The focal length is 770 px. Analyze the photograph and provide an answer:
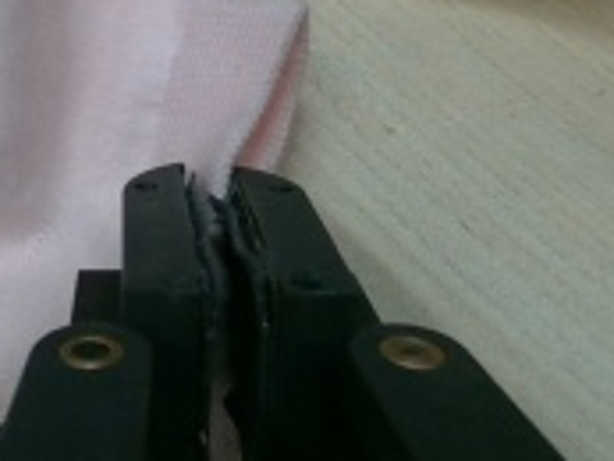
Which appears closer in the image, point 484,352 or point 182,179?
point 182,179

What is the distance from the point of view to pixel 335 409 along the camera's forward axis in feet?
0.254

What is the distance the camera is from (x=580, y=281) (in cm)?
11.9

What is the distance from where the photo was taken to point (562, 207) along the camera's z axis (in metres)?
0.123

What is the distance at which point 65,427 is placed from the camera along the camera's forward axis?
2.30 inches

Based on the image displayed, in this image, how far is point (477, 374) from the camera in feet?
0.238

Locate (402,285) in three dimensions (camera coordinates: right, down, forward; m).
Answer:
(0.013, 0.008, 0.118)

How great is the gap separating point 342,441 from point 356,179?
5.3cm

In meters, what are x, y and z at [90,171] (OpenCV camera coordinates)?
(-0.028, -0.008, 0.097)

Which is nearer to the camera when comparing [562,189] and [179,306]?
[179,306]

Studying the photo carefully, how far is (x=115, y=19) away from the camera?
0.342 ft

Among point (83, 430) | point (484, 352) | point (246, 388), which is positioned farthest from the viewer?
point (484, 352)

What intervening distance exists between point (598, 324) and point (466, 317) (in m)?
0.017

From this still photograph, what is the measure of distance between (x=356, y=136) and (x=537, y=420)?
0.047 m

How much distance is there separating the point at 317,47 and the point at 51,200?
5.5 centimetres

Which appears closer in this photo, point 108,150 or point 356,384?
point 356,384

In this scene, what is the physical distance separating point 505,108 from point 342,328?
0.210 ft

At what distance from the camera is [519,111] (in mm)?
127

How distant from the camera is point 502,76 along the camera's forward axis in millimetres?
129

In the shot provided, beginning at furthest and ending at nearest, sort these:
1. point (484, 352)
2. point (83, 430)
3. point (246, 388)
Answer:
point (484, 352) → point (246, 388) → point (83, 430)

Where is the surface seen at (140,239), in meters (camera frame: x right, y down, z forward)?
(-0.018, 0.001, 0.081)

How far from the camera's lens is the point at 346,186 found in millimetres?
122

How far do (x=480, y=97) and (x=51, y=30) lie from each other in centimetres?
6.8
